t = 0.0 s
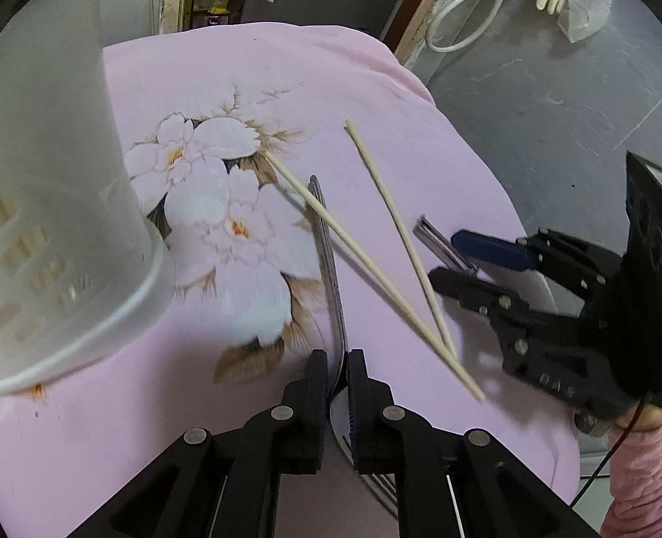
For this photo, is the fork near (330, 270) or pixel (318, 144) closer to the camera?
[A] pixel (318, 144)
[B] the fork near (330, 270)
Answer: [B] the fork near (330, 270)
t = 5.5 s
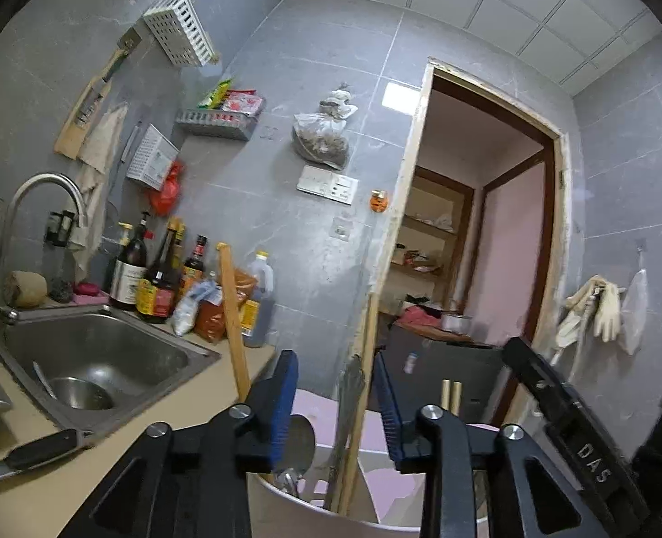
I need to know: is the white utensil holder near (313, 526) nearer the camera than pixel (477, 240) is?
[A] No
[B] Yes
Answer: [B] Yes
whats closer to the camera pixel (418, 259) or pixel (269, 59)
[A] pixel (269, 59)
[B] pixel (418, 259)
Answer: [A] pixel (269, 59)
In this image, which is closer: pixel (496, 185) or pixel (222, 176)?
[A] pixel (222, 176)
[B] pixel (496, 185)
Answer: [A] pixel (222, 176)
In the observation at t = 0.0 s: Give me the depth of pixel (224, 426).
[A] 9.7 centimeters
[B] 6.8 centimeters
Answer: [A] 9.7 centimeters
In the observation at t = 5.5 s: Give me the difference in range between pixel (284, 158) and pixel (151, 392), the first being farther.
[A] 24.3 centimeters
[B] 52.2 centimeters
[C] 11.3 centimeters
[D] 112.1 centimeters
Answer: [B] 52.2 centimeters
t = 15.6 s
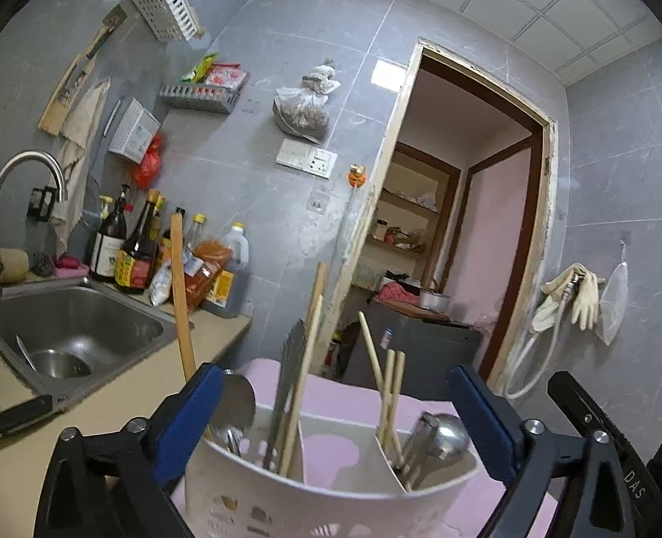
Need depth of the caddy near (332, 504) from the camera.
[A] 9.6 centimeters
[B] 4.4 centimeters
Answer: [A] 9.6 centimeters
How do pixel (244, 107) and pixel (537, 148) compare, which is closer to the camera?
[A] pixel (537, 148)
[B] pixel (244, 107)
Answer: [B] pixel (244, 107)
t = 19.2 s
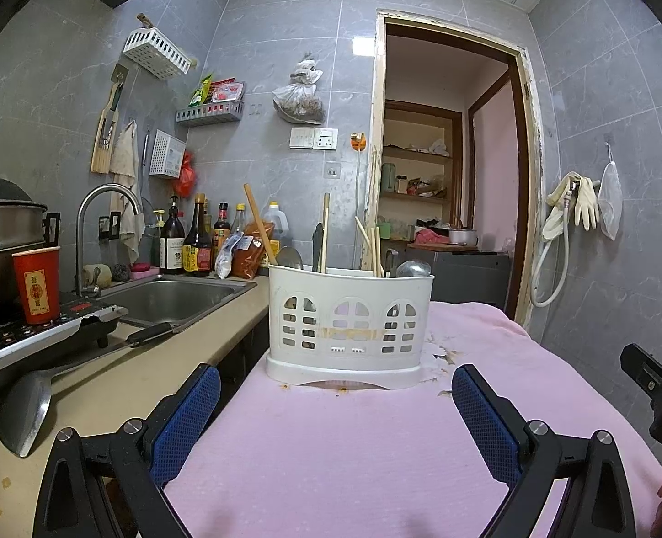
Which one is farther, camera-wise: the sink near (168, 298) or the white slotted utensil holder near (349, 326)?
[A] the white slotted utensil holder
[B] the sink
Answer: [B] the sink
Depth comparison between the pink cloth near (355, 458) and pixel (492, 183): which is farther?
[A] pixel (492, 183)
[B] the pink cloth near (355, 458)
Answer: [A] pixel (492, 183)
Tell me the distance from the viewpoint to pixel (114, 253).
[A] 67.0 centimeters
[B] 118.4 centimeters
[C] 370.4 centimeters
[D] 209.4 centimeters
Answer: [A] 67.0 centimeters
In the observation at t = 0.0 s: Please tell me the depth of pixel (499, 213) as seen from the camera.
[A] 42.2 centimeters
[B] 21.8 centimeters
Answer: [B] 21.8 centimeters
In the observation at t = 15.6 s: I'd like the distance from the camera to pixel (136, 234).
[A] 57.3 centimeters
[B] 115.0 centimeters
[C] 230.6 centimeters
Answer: [A] 57.3 centimeters
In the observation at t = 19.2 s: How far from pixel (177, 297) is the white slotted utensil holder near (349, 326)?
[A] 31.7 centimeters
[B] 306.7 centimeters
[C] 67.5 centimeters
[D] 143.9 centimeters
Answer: [C] 67.5 centimeters
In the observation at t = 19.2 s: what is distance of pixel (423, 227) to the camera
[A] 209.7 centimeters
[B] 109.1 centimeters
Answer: [A] 209.7 centimeters
